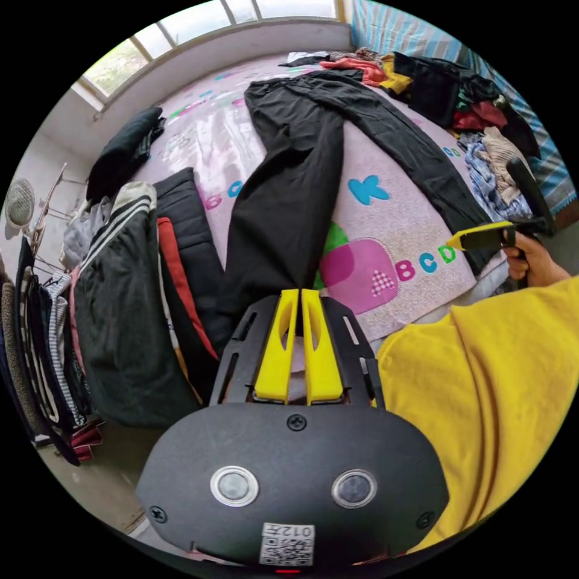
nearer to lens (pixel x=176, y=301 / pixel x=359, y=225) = Pixel x=176, y=301.
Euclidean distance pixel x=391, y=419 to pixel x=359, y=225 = 34.4 cm.
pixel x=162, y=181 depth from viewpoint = 34.1 cm.
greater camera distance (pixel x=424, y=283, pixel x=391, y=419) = Pixel x=424, y=283.
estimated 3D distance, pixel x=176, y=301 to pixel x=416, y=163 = 66.7 cm.
